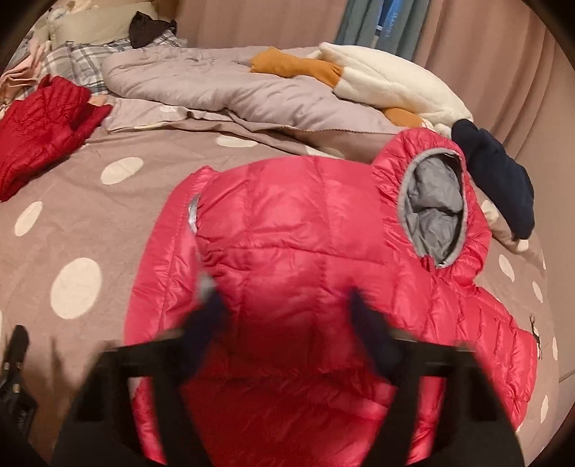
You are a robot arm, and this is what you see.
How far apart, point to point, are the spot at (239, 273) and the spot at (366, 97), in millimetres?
Somewhere around 529 millimetres.
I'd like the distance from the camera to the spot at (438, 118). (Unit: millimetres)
The spot at (438, 118) sits about 402 millimetres away.
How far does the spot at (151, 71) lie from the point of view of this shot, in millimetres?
The spot at (151, 71) sits about 428 millimetres away.
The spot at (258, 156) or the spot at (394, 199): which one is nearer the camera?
Looks like the spot at (394, 199).
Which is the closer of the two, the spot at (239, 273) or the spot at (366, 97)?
The spot at (239, 273) is nearer the lens.
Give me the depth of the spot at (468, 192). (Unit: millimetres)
Estimated at 261 millimetres.
